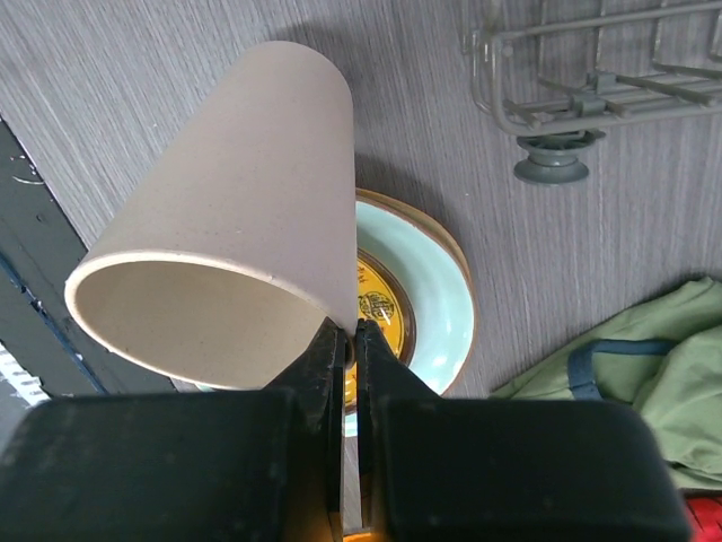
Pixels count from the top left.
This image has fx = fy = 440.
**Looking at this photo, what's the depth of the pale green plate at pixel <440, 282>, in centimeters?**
26.8 centimeters, roughly.

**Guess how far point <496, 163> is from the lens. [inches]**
10.3 inches, roughly.

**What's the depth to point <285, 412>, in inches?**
About 1.5 inches from the camera.

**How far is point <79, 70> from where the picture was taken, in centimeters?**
Roughly 23.6 centimeters from the viewpoint.

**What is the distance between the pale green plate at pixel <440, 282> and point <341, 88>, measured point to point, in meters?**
They're about 0.127 meters apart.

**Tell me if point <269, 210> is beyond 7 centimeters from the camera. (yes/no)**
yes

